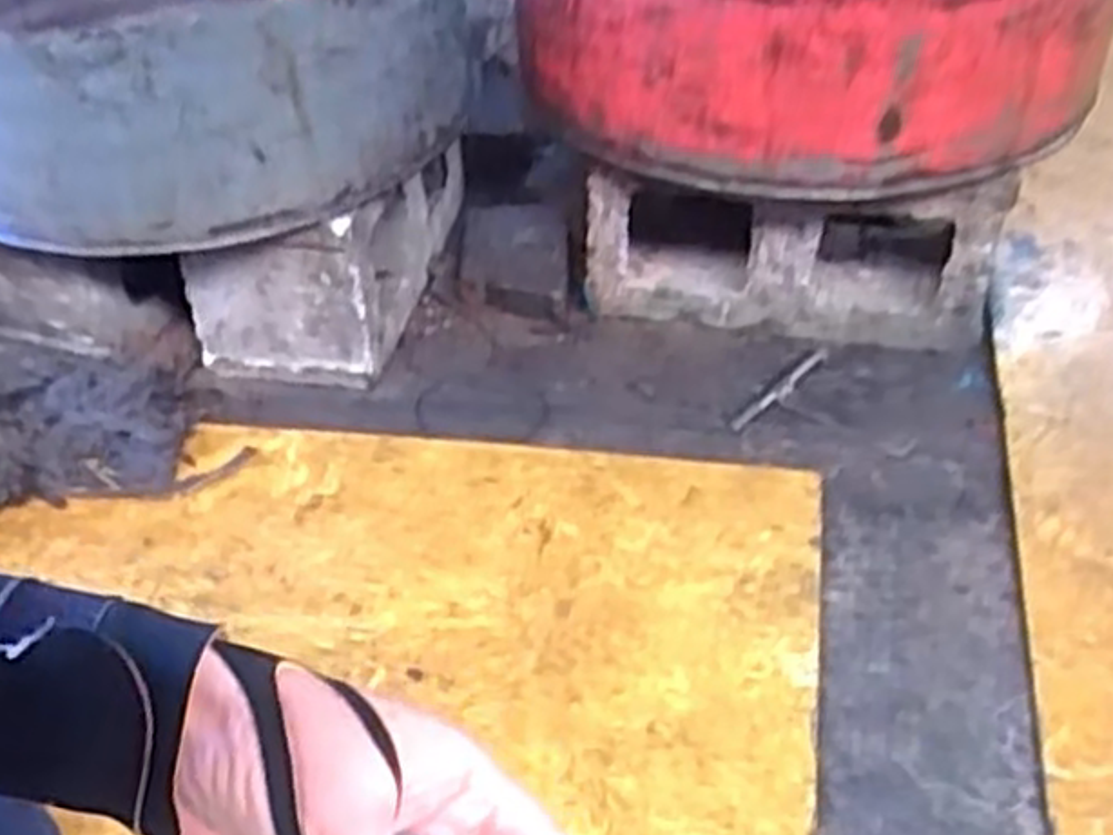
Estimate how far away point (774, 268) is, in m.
1.100
